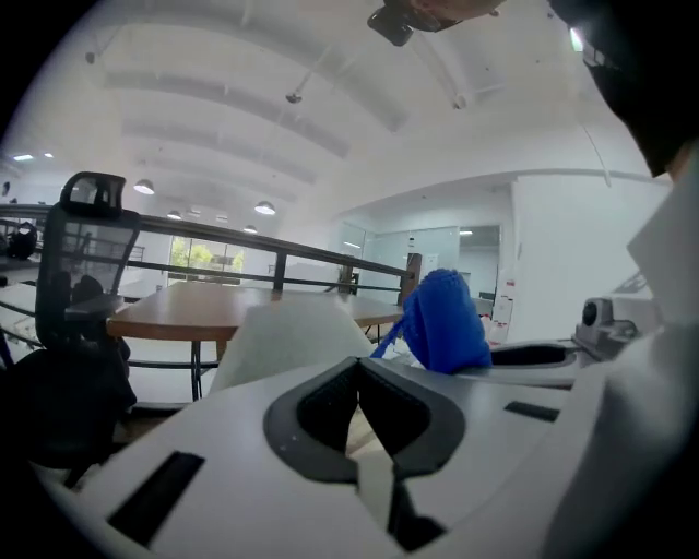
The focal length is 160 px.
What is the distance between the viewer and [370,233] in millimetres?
4944

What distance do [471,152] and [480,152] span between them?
0.11m

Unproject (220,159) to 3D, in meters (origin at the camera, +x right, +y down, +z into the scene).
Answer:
(-3.326, -3.006, 2.977)

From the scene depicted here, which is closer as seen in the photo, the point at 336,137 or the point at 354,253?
the point at 336,137

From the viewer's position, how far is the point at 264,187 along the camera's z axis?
169.16 inches

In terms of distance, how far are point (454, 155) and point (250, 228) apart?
6182 millimetres

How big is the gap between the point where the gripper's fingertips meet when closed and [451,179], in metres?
2.25

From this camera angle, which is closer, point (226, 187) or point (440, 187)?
point (440, 187)

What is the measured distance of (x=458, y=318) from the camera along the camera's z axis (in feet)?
0.30

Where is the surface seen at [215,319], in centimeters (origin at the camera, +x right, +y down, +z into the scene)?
(-27.2, 8.3, 27.2)

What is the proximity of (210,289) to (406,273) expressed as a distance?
1.80m

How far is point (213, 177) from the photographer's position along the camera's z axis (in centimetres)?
351.1

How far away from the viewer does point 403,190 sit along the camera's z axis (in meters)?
2.11

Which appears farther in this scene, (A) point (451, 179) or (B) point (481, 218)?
(B) point (481, 218)

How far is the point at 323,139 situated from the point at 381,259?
339.3cm

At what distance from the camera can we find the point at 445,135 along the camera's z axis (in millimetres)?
1623

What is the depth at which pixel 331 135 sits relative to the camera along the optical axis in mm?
2754

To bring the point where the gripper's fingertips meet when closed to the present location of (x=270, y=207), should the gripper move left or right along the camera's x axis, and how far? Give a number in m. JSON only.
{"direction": "left", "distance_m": 1.944}

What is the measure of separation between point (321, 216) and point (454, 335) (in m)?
4.04

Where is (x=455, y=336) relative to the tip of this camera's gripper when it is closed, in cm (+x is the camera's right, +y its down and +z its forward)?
(5.9, -1.6, -1.8)

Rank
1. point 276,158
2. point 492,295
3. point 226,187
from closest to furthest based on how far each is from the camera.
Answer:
point 276,158 < point 226,187 < point 492,295

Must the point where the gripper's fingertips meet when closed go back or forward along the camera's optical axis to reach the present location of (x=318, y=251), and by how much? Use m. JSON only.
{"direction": "forward", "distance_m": 0.975}

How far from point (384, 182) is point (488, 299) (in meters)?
5.78

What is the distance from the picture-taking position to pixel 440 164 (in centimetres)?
169.5

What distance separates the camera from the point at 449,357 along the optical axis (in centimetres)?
9.3

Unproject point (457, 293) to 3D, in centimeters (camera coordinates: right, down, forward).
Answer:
(6.7, 0.9, 9.4)

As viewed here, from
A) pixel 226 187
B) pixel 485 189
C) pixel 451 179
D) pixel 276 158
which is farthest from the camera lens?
pixel 226 187
